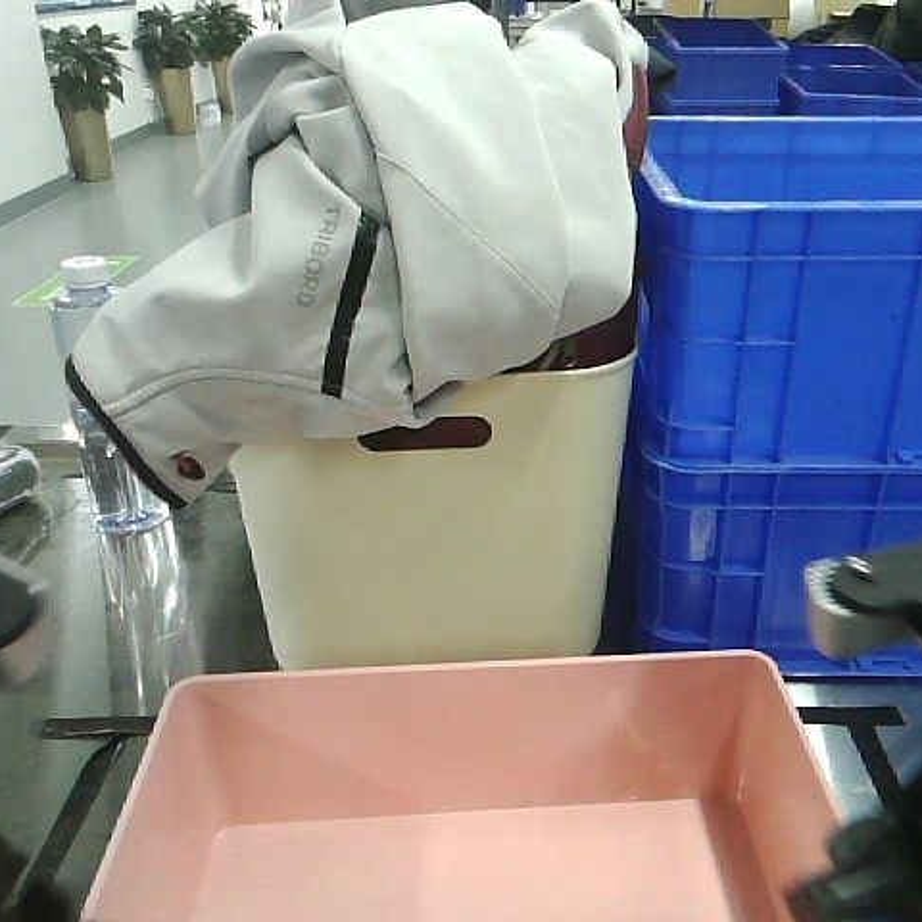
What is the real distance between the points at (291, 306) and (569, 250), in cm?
13.4
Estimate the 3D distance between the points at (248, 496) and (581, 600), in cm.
21.9
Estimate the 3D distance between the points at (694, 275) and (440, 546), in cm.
22.1
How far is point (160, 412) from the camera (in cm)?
44.0
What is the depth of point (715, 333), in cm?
54.2
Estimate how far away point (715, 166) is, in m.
0.793
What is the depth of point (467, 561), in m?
0.590
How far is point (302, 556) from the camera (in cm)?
57.8
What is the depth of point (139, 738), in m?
0.603
